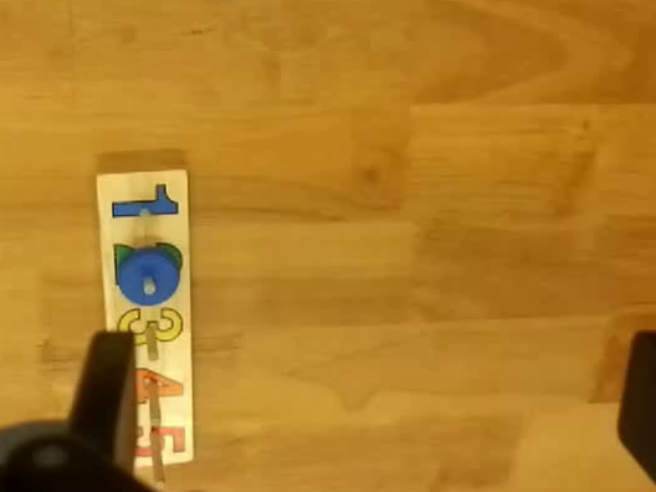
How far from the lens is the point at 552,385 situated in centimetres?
68.0

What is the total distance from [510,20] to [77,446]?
490 millimetres

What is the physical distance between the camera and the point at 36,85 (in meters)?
0.50

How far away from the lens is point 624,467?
2.400 feet

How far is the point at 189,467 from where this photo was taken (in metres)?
0.64

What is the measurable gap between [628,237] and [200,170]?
0.969 ft

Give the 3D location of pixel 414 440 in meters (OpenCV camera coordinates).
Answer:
(0.062, 0.142, 0.674)

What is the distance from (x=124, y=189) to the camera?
538mm

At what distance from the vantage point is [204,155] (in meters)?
0.54

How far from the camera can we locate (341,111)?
55.3 cm

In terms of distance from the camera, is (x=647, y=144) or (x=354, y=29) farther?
(x=647, y=144)

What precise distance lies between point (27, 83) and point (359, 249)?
231 millimetres

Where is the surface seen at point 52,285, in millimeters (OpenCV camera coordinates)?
(-172, 24, 554)

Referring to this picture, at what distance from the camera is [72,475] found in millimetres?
106

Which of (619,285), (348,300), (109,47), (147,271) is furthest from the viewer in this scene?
(619,285)

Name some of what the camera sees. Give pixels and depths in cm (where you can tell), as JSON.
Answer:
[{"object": "wooden stand", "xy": [172, 359], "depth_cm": 59.6}, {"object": "blue ring", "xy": [134, 270]}]

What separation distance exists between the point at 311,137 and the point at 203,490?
272mm

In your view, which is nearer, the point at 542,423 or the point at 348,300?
the point at 348,300
